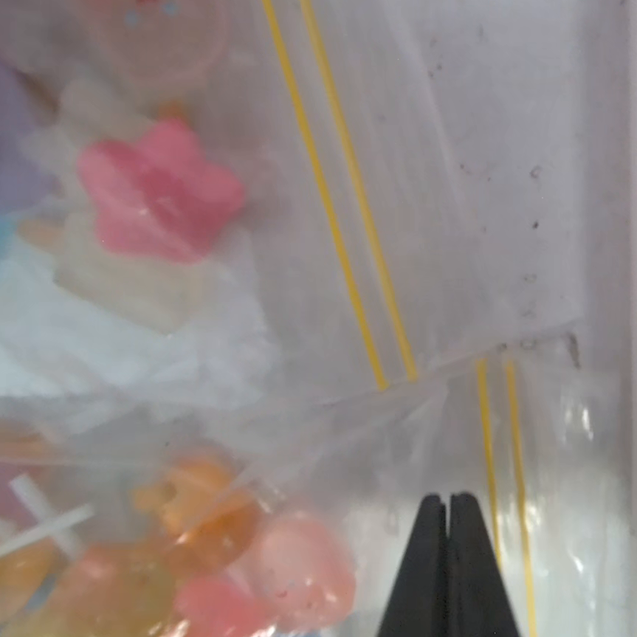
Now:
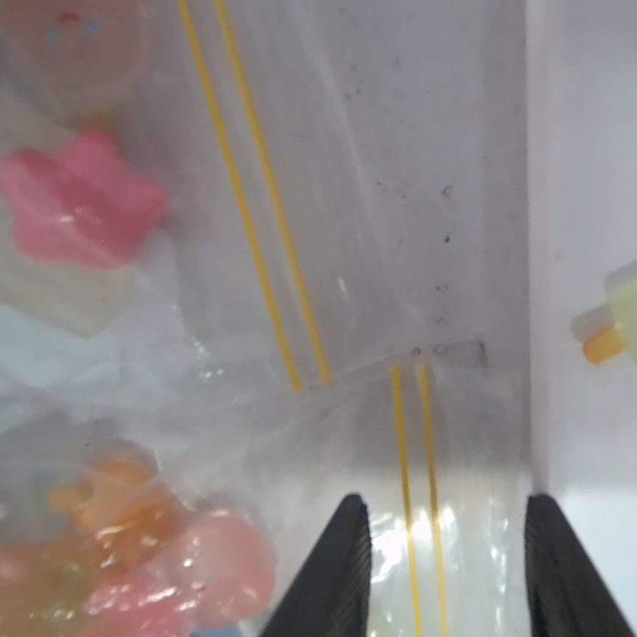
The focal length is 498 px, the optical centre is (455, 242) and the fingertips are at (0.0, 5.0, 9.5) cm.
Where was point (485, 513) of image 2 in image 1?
[573, 519]
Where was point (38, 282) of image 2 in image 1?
[119, 277]
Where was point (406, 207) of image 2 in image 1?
[491, 191]
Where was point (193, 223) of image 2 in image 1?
[272, 211]
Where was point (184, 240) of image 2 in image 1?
[263, 230]
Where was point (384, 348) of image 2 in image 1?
[470, 343]
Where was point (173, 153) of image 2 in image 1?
[251, 139]
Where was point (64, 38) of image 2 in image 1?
[142, 21]
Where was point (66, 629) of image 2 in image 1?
[153, 631]
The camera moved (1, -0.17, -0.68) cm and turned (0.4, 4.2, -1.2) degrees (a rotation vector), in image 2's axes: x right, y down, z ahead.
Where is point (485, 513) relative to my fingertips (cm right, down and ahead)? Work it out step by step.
In image 1: (573, 519)
Lens distortion: small
With the camera's turn undone = (573, 519) rotated by (-0.4, -4.2, 1.2) degrees = (530, 522)
Parallax in x = 530 - 485 = 45 px
Pixels from centre = 530 - 455 = 75 px
Depth = (focal length * move right - pixels from centre * move ahead) / parallax = (498 * 1 - 75 * (-0.68)) / 45 = (498 - (-51)) / 45 = 549 / 45 = 12.2 cm
Right of the camera ≈ 0.8 cm
Down from the camera ≈ 6.2 cm
Offset = (right, down, depth) - fingertips = (0.8, 6.2, 12.2) - (0.0, 5.0, 9.5) = (0.8, 1.2, 2.7) cm
If I closed now, would that point be between the fingertips? no
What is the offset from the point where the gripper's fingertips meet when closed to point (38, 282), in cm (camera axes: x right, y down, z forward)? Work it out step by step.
In image 1: (119, 277)
Lens distortion: small
With the camera's turn undone = (119, 277) rotated by (-0.4, -4.2, 1.2) degrees = (62, 275)
Parallax in x = 62 - 38 = 24 px
Pixels from centre = 62 - 455 = -393 px
Depth = (focal length * move right - pixels from centre * move ahead) / parallax = (498 * 1 - (-393) * (-0.68)) / 24 = (498 - 267.24) / 24 = 230.76 / 24 = 9.6 cm
Right of the camera = (x - centre x) * depth / focal length = (38 - 455) * 9.6 / 498 = -8.0 cm
Down from the camera = (y - centre y) * depth / focal length = (282 - 242) * 9.6 / 498 = 0.8 cm
Offset = (right, down, depth) - fingertips = (-8.0, 0.8, 9.6) - (0.0, 5.0, 9.5) = (-8.0, -4.2, 0.1) cm
If I closed now, would that point be between the fingertips? no
